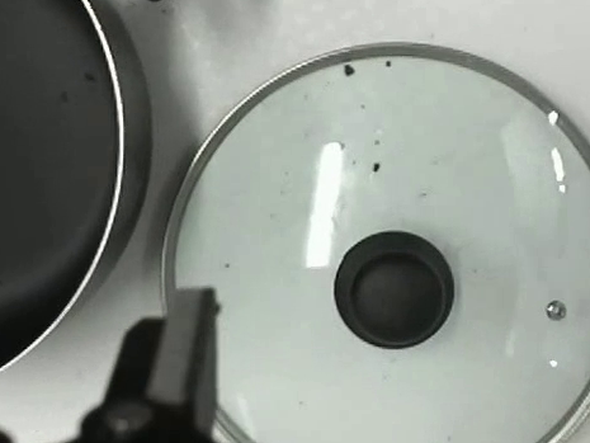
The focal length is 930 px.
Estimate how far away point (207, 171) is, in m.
0.51
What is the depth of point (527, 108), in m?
0.48
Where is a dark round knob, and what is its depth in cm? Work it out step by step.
Pixel: (395, 282)
Edges: (334, 290), (453, 290)
Size in the image = 453 − 334 = 119 px
True size ≈ 5.7 cm
Depth = focal length × true size ÷ size in the image = 930 × 5.7 ÷ 119 = 44.5 cm
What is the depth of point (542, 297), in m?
0.49
